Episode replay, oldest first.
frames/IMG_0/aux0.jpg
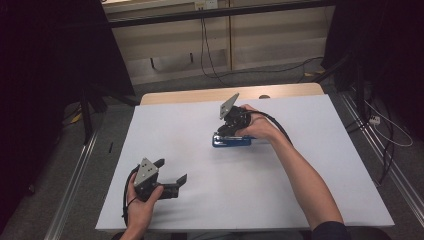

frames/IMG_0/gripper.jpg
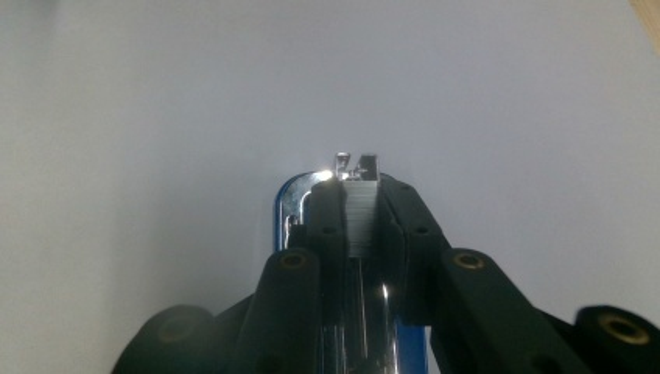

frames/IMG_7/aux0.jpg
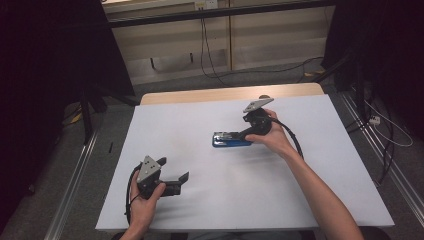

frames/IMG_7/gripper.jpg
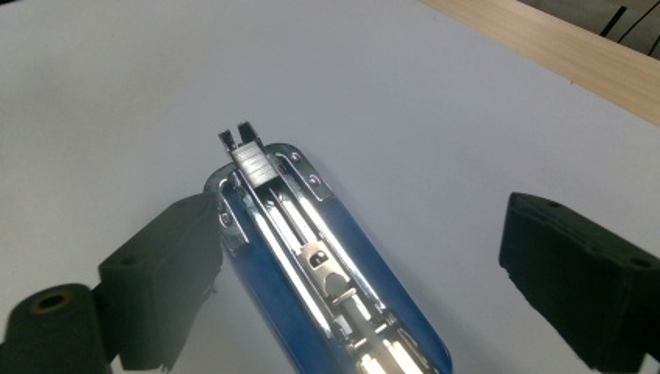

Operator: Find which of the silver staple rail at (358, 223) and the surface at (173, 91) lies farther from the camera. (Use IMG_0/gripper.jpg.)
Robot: surface at (173, 91)
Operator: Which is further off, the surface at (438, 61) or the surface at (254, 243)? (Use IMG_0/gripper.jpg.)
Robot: surface at (438, 61)
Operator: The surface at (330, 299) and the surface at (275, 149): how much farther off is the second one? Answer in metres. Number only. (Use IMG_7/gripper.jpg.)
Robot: 0.058
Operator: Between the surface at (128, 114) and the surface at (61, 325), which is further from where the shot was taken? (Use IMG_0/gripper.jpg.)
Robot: surface at (128, 114)
